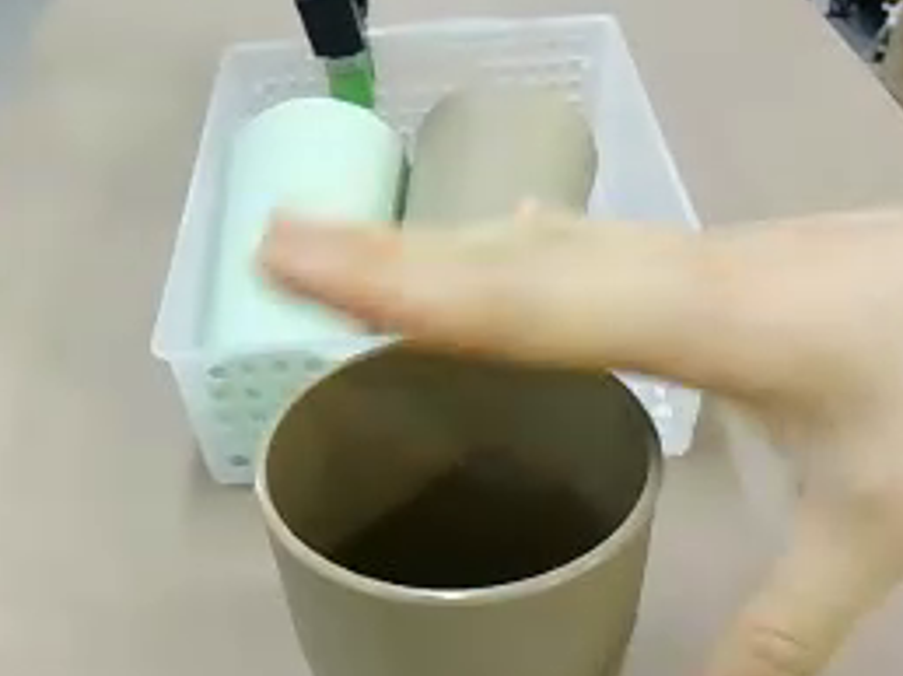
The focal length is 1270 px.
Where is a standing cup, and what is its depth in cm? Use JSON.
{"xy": [460, 653], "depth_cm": 24.9}
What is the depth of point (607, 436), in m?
0.286
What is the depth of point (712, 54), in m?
0.804
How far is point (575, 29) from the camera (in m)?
0.649
